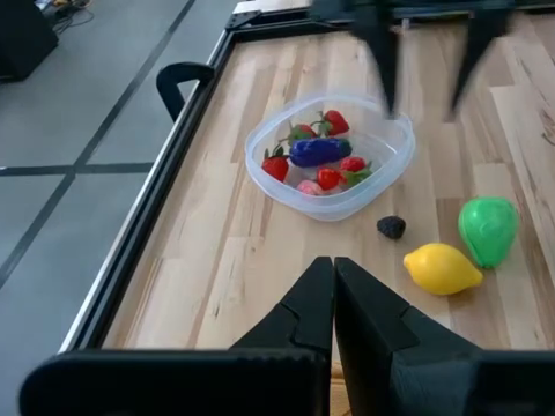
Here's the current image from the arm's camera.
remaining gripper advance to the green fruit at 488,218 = 20.1 cm
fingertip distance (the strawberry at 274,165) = 35.7 cm
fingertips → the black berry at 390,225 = 27.6 cm
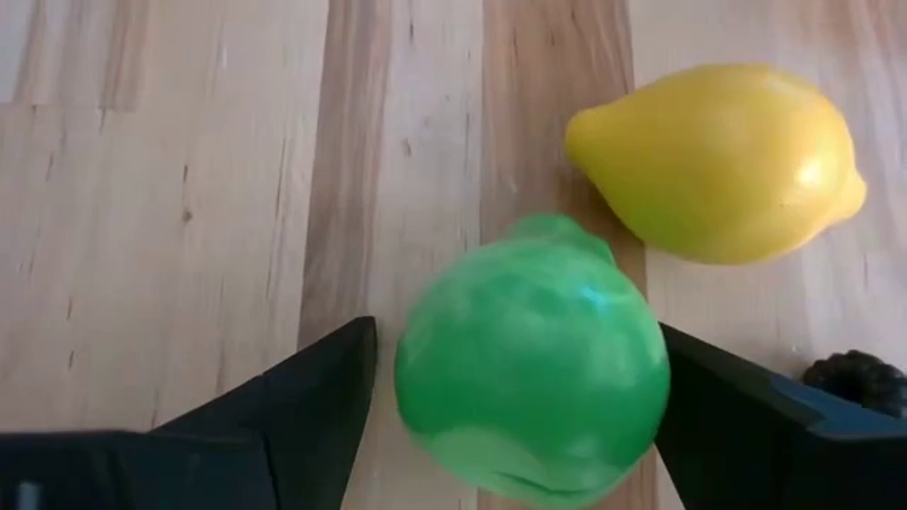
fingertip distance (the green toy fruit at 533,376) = 3.8 cm
